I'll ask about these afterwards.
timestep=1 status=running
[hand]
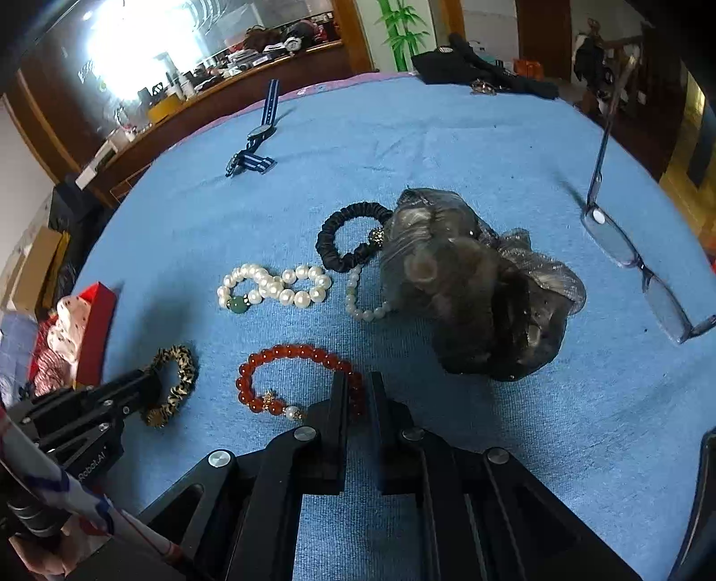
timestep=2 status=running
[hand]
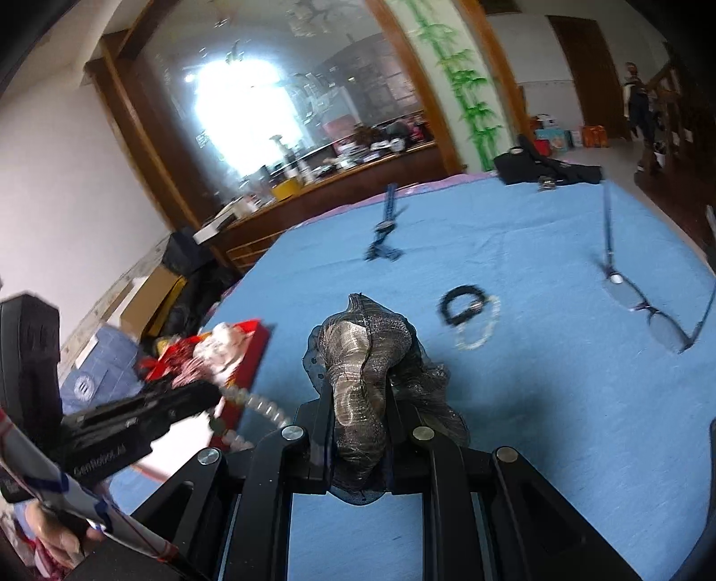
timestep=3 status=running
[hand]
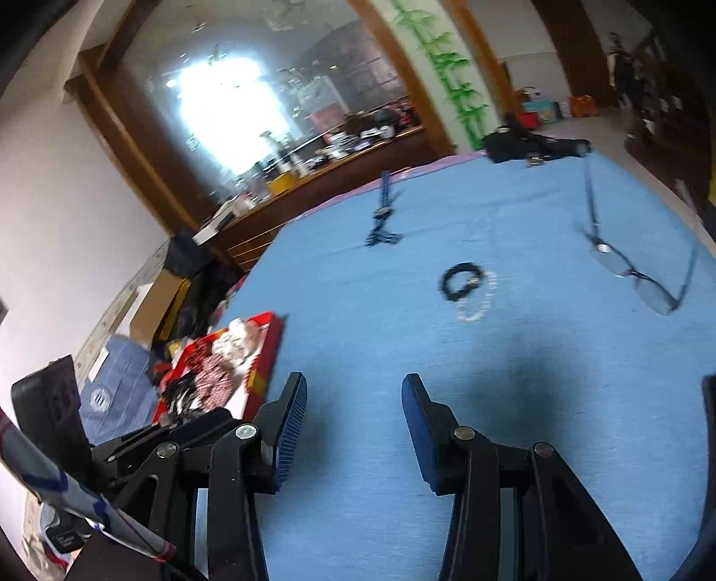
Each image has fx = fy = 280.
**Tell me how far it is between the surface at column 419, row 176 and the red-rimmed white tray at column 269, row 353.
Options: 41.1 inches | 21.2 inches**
21.2 inches

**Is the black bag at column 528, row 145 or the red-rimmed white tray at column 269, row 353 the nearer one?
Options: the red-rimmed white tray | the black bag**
the red-rimmed white tray

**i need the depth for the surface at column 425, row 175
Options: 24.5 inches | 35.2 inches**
24.5 inches

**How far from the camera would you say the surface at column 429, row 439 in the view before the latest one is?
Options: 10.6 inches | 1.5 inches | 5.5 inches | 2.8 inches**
2.8 inches

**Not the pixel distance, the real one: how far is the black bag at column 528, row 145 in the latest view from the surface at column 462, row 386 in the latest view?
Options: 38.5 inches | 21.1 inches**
21.1 inches

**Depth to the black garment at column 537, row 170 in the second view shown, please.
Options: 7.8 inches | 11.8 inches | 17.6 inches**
17.6 inches

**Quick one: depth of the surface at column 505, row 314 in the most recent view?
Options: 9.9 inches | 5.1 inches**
9.9 inches

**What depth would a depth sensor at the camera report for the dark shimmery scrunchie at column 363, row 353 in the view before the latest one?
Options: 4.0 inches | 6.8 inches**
4.0 inches

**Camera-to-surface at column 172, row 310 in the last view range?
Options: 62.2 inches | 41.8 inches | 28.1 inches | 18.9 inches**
41.8 inches

